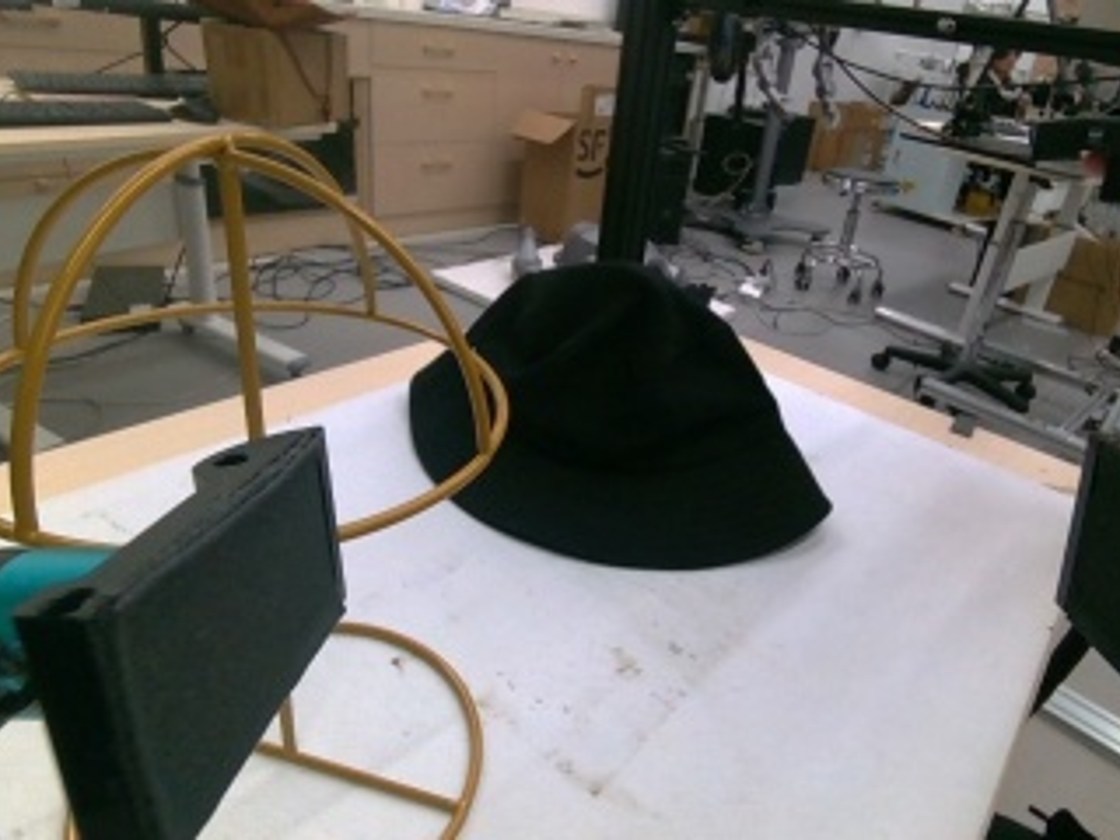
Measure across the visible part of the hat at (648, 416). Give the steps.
Physical size ≈ 18.8 cm
Edges: (636, 568), (661, 275)
Apparent size = √((661 - 636)² + (568 - 275)²) = 294 px
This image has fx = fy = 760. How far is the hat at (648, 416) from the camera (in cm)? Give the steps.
Distance = focal length · physical size / apparent size = 760 · 18.8 / 294 = 48.6 cm
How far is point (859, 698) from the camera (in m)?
0.40
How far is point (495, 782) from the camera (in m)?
0.33
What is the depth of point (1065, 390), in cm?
267.4
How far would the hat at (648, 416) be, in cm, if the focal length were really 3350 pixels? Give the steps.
Distance = focal length · physical size / apparent size = 3350 · 18.8 / 294 = 214.2 cm
